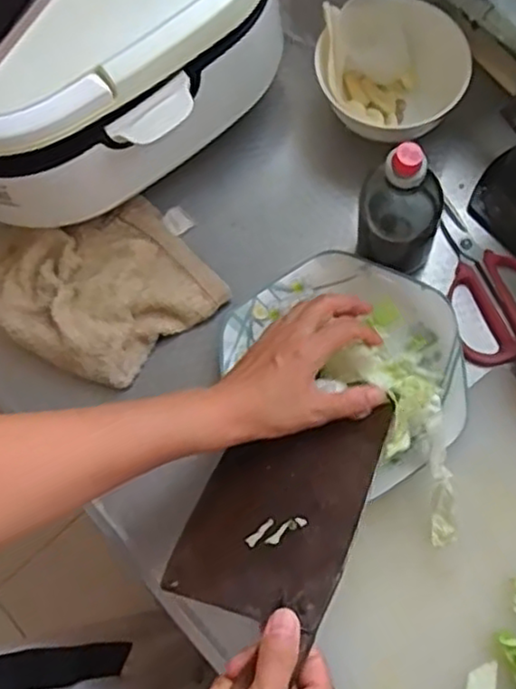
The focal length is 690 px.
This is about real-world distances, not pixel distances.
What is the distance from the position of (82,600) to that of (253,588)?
3.539 ft

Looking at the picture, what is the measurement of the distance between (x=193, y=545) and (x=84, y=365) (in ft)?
0.69

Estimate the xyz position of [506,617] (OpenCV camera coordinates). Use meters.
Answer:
(0.193, 0.213, 0.509)

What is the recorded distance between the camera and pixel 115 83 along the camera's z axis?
51.5cm

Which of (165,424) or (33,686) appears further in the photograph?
(33,686)

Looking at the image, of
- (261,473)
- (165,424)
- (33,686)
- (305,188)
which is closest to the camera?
(165,424)

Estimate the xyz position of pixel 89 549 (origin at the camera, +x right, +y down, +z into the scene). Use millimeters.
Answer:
(-335, 413, 1418)

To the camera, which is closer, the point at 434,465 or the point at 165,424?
the point at 165,424

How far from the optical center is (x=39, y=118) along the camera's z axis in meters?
0.51

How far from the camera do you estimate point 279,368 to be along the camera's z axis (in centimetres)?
49.1

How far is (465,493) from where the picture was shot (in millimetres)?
539

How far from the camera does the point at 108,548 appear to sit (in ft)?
4.67

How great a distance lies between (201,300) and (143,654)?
466mm

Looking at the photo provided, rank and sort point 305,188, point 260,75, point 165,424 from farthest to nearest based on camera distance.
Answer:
point 305,188, point 260,75, point 165,424

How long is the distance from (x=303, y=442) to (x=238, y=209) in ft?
0.89

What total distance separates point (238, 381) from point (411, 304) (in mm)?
182

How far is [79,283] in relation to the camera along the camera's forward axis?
62.4 cm

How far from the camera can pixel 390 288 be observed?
59.0 centimetres

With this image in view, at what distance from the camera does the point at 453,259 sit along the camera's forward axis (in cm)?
61.2

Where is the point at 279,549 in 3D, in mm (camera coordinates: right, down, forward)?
(15, 136, 453)

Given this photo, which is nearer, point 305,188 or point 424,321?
point 424,321

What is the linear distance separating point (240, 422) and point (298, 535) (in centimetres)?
8.6

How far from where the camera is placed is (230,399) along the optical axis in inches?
18.81
